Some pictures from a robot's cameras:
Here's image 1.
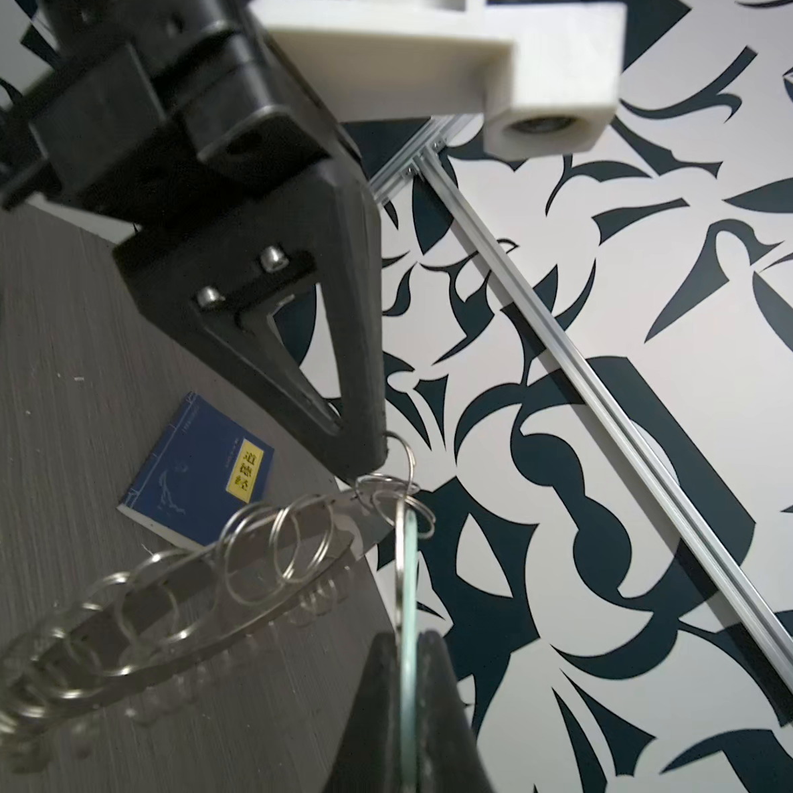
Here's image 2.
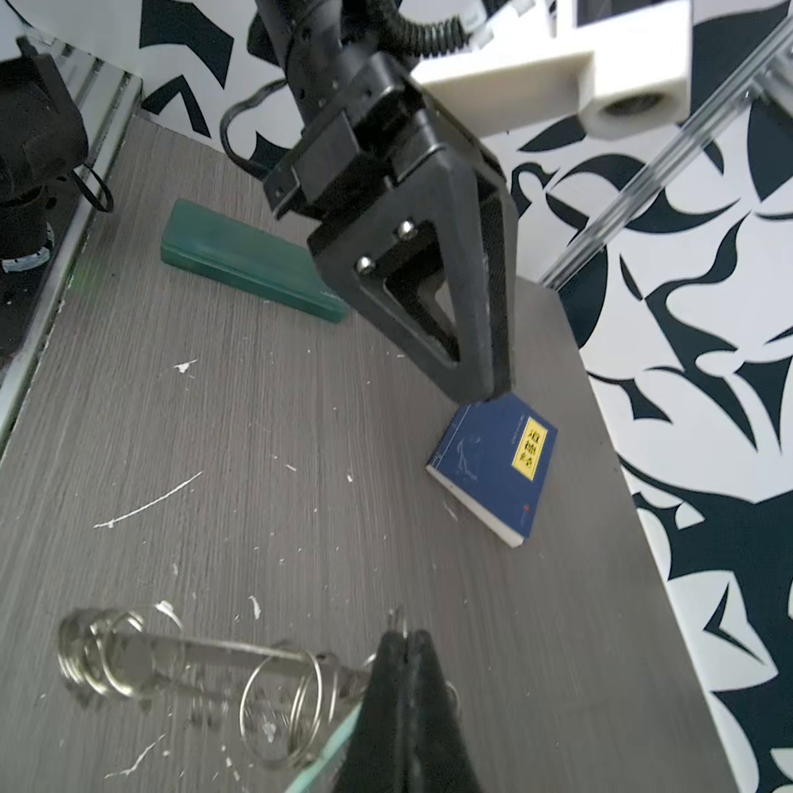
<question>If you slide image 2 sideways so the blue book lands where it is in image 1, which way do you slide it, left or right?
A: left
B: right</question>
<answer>A</answer>
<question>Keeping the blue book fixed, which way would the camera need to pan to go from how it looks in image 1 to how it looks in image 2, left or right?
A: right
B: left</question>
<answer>B</answer>
